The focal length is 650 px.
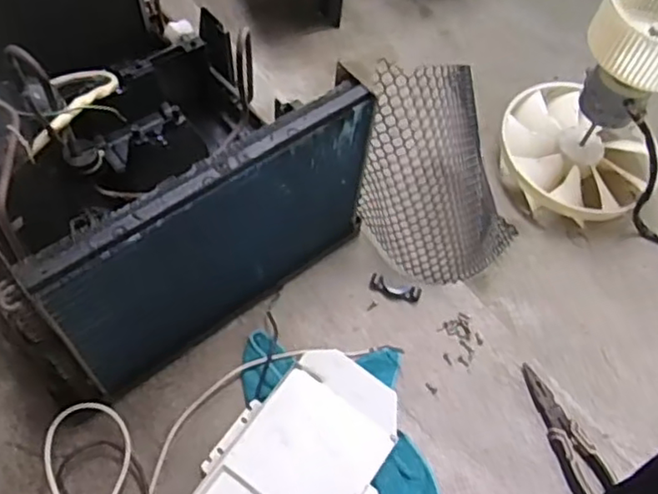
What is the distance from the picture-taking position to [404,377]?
83.9 centimetres

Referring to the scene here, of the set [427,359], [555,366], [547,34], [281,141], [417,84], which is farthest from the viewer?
[547,34]

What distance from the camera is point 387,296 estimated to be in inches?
34.91

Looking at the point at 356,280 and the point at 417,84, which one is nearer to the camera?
the point at 417,84

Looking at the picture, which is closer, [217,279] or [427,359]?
[217,279]

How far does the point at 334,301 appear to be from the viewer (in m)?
0.888

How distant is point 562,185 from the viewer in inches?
42.13

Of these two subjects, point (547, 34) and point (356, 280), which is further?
point (547, 34)

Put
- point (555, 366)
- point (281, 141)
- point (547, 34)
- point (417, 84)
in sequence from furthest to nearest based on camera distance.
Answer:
1. point (547, 34)
2. point (555, 366)
3. point (417, 84)
4. point (281, 141)

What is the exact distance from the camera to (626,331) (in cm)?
100.3

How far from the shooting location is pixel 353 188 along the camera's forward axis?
821 millimetres

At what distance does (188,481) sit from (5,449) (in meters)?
0.213

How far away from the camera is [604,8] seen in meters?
0.874

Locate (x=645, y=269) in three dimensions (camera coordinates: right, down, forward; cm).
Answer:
(52.4, 3.7, 105.1)

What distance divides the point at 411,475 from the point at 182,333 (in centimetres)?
32.5

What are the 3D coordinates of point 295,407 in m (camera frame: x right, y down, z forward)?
(-0.038, 0.192, 0.786)

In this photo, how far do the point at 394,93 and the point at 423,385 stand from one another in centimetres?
36.9

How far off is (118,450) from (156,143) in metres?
0.368

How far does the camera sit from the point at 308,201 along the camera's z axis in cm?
75.9

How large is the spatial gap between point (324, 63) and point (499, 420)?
2.420 ft

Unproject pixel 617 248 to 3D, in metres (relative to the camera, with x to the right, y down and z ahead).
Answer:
(0.486, 0.002, 1.071)

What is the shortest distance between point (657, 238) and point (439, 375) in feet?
1.643

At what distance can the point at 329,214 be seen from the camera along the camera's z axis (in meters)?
0.813
